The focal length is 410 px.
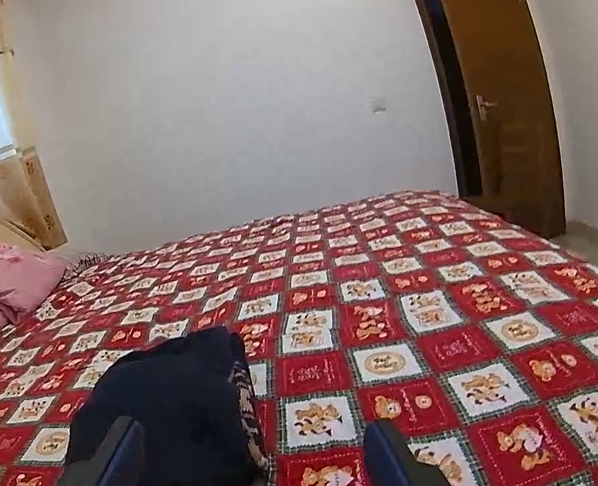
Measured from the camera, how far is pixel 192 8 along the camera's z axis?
85.43 inches

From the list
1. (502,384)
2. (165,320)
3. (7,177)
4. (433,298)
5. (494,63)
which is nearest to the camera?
(502,384)

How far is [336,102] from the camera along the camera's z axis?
7.878ft

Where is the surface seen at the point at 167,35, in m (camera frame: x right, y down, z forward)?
(-0.740, -1.296, 2.176)

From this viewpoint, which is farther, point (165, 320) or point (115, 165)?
point (115, 165)

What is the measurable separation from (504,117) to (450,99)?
0.369 metres

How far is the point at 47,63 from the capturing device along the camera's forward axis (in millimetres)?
2045

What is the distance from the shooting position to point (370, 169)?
8.169ft

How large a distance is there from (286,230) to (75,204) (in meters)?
1.544

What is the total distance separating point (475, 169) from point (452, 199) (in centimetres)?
131.0

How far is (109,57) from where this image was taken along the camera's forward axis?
2.128 meters

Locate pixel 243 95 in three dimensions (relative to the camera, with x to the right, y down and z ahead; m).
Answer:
(-0.305, -0.881, 2.313)

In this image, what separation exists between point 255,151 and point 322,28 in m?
0.906

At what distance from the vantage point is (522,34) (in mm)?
2217

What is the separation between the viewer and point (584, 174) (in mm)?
2300

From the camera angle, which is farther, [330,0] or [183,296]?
[330,0]

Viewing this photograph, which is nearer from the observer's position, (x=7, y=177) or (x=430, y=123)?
(x=7, y=177)

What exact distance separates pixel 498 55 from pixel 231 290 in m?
2.377

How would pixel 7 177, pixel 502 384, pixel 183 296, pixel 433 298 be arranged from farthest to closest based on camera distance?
pixel 7 177
pixel 183 296
pixel 433 298
pixel 502 384

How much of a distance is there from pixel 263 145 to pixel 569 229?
86.05 inches

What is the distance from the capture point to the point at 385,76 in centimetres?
241.1

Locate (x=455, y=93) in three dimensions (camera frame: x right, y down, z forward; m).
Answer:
(1.020, -0.999, 2.413)

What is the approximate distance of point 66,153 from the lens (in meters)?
2.151
